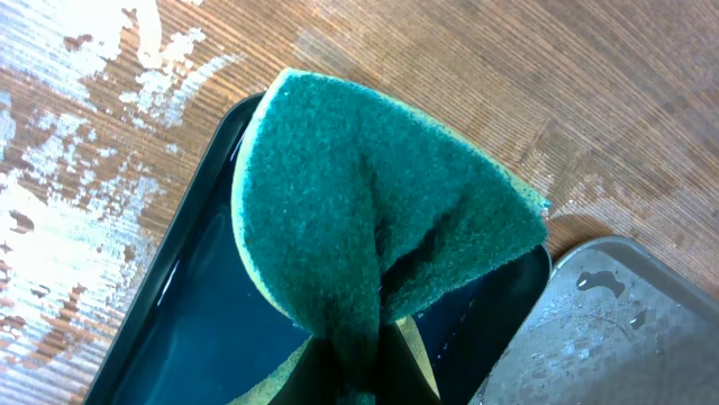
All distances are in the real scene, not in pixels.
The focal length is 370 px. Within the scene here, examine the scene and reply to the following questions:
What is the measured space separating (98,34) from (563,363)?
355 millimetres

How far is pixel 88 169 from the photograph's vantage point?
0.575ft

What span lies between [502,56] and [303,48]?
0.11m

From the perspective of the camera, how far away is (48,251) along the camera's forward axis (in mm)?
181

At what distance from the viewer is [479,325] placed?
8.79 inches

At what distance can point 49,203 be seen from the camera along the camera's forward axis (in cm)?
17.6

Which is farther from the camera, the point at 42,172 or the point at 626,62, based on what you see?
the point at 626,62

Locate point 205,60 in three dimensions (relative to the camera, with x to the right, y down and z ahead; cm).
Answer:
(-7.5, -6.9, 17.5)

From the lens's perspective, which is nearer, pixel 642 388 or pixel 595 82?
pixel 595 82

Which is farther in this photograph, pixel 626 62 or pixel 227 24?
pixel 626 62

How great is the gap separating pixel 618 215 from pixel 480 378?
0.497 feet

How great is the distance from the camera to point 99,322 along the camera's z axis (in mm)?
195

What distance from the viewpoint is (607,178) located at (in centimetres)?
24.3

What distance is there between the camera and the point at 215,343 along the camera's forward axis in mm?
208

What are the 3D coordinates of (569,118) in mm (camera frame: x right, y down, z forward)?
(130, -53, 226)

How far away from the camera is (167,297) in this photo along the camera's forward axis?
7.68 inches

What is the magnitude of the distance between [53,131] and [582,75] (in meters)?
0.29
